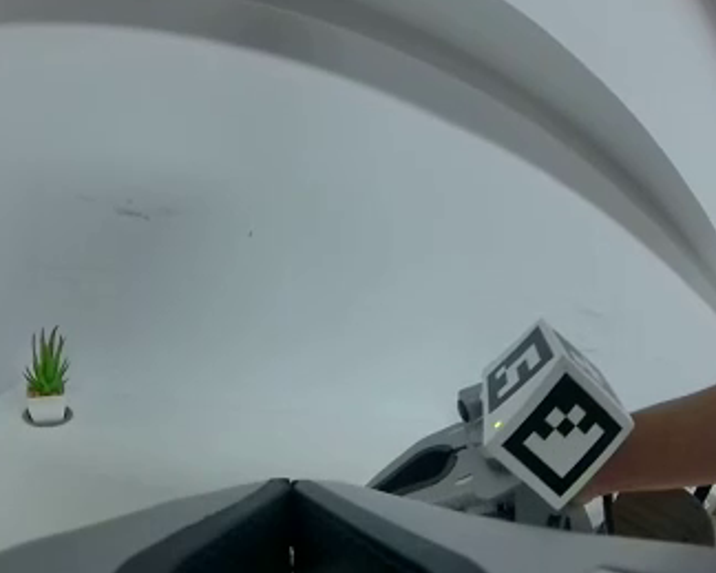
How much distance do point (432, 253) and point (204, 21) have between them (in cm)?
54.8

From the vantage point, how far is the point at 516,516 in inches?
6.55

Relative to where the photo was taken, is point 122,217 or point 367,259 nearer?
point 122,217

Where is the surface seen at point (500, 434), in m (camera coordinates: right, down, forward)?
(0.077, 0.075, 0.162)

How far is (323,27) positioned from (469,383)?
0.730 m

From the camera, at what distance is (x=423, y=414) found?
65.7 cm

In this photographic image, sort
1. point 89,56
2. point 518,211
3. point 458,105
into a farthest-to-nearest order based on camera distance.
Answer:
point 518,211 → point 458,105 → point 89,56

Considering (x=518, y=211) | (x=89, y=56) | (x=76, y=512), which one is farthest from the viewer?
(x=518, y=211)

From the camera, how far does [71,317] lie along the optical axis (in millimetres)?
383

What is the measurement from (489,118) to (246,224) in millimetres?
528

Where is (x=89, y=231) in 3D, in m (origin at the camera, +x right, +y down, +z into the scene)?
(-0.383, -0.091, 0.386)

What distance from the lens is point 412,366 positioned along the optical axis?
0.628 metres

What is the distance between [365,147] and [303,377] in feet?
1.312

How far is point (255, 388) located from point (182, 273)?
0.724 ft

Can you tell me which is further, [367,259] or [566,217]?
[566,217]

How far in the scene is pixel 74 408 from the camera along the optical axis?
0.343 meters

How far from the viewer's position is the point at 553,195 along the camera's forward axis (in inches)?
29.16

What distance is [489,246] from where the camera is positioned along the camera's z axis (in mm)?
671

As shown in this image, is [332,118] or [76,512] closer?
[76,512]

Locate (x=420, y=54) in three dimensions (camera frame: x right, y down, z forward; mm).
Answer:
(130, -433, 574)

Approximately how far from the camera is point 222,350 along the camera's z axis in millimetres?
482

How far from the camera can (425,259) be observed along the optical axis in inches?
24.08

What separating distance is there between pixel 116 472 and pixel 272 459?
198 mm
